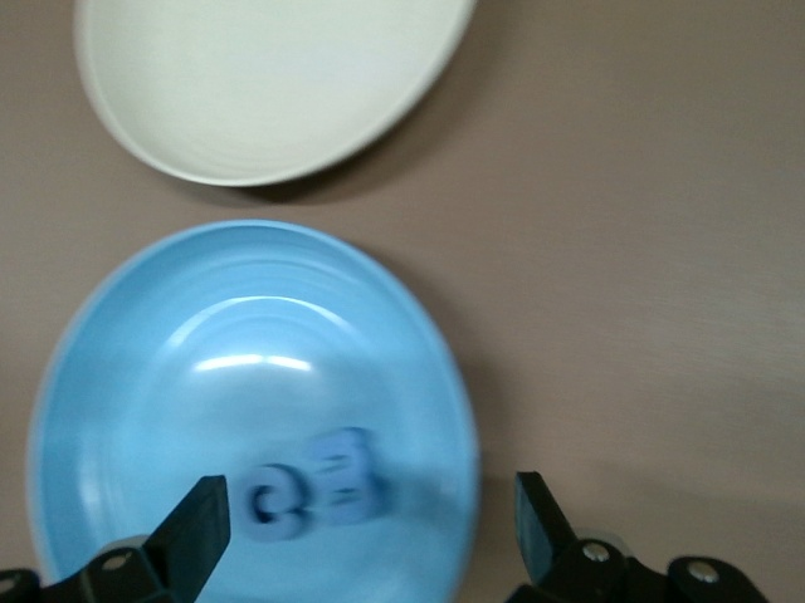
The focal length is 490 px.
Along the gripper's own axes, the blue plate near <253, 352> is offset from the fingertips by 5.9 centimeters left, 3.0 centimeters up and 6.5 centimeters forward.
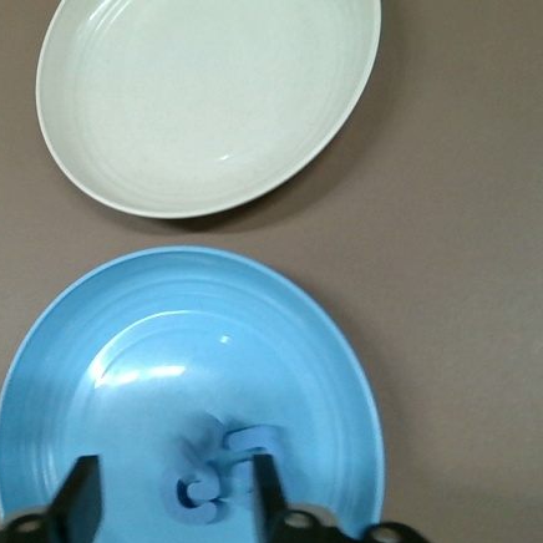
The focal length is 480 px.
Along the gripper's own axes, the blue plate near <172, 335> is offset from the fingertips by 0.7 centimeters left, 2.9 centimeters up and 10.2 centimeters forward.
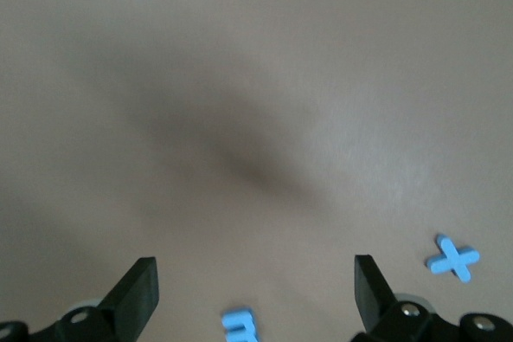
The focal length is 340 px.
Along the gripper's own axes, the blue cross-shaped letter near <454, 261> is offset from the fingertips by 14.3 centimeters right, 4.1 centimeters down and 8.0 centimeters forward.
